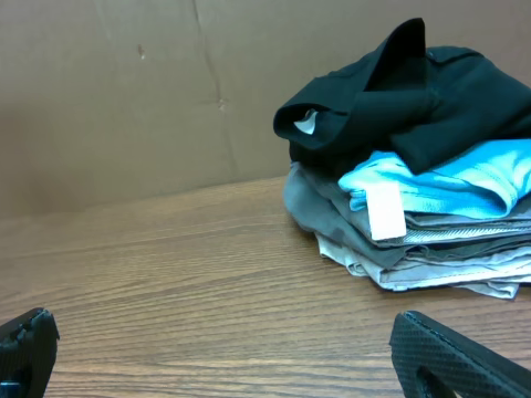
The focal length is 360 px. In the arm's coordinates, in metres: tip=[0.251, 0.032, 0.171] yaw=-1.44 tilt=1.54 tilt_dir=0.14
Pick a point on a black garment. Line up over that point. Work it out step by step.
Black garment: pixel (417, 103)
Going straight down, the gripper lands: below the picture
Gap right in the picture ~ 0.167 m
Gap up in the picture ~ 0.250 m
Picture right, in the arm's axes = (cos(yaw), sin(yaw)) = (cos(-1.44), sin(-1.44)) = (0.130, -0.991)
Picture up, in the arm's axes = (-sin(yaw), cos(yaw)) = (0.991, 0.130)
Move = gap right * picture right + gap up * picture up = 0.167 * (0.130, -0.991) + 0.250 * (0.991, 0.130) = (0.269, -0.133) m
New position = tip + move = (0.251, 0.032) + (0.269, -0.133) = (0.520, -0.101) m
Distance to move = sqrt(0.269**2 + (-0.133)**2) = 0.300 m
Already lined up (within 0.02 m)? 0.300 >= 0.02, so no
